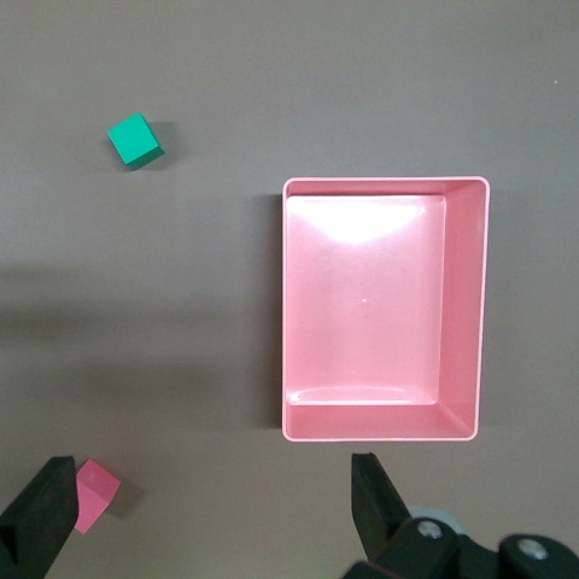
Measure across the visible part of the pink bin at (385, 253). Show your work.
Real size ≈ 25.3 cm
Edge pixels: (284, 308), (483, 309)
Size in pixels = √((483 - 284)² + (309 - 308)²) = 199 px
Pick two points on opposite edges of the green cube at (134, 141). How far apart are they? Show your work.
Real size ≈ 4.9 cm
Edge pixels: (119, 151), (152, 132)
Size in pixels = √((152 - 119)² + (151 - 132)²) = 38 px
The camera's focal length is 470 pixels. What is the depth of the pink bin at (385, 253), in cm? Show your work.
Depth = focal length × real size / size in pixels = 470 × 25.3 / 199 = 59.8 cm
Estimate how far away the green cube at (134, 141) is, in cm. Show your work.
Depth = focal length × real size / size in pixels = 470 × 4.9 / 38 = 60.6 cm
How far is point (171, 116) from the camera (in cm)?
63.5
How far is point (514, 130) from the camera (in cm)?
62.5
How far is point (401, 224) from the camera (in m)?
0.642
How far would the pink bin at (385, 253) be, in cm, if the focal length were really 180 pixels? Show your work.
Depth = focal length × real size / size in pixels = 180 × 25.3 / 199 = 22.9 cm
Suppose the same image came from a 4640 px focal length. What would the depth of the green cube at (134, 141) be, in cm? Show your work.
Depth = focal length × real size / size in pixels = 4640 × 4.9 / 38 = 598.3 cm
